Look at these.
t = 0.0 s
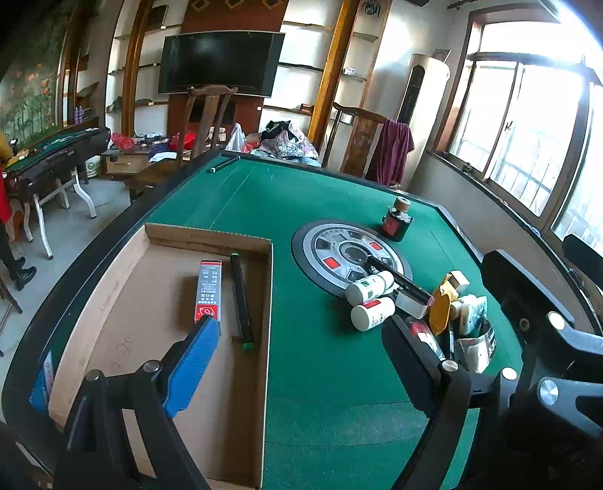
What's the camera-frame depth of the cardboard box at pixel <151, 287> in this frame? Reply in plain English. Measured from the camera, the cardboard box at pixel <151, 287> is 0.250 metres away.
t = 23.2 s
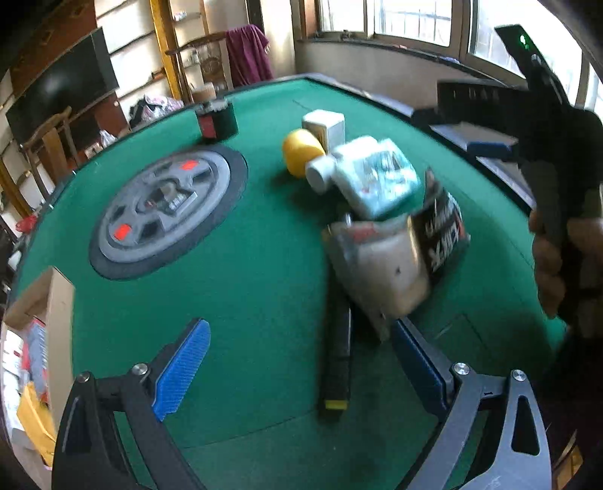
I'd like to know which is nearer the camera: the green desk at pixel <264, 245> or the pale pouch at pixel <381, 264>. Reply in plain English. Of the green desk at pixel <264, 245> and the pale pouch at pixel <381, 264>, the lower depth value goes to the pale pouch.
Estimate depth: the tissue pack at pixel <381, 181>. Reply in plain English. The depth of the tissue pack at pixel <381, 181> is 0.173 metres.
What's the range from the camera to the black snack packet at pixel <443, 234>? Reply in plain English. The black snack packet at pixel <443, 234> sits 0.126 metres from the camera.
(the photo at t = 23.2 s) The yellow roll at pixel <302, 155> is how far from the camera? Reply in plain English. The distance between the lens and the yellow roll at pixel <302, 155> is 0.201 metres.
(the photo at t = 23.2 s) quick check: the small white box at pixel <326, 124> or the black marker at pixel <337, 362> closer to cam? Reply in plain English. The small white box at pixel <326, 124> and the black marker at pixel <337, 362> differ in depth, and the closer of them is the black marker.
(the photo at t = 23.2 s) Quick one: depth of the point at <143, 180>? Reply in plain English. The camera sees the point at <143, 180> at a depth of 0.263 metres.
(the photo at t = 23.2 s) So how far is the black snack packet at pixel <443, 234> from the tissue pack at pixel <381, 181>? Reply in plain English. Taking depth into account, the black snack packet at pixel <443, 234> and the tissue pack at pixel <381, 181> are 0.070 metres apart.
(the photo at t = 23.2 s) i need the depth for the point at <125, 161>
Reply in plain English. The z-distance from the camera to the point at <125, 161> is 0.330 metres.
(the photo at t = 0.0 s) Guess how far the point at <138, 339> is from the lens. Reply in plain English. The distance from the camera to the point at <138, 339> is 0.194 metres.
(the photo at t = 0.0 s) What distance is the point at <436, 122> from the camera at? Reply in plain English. The z-distance from the camera to the point at <436, 122> is 1.612 metres.
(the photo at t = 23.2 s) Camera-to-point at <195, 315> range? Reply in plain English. The point at <195, 315> is at a depth of 0.147 metres.
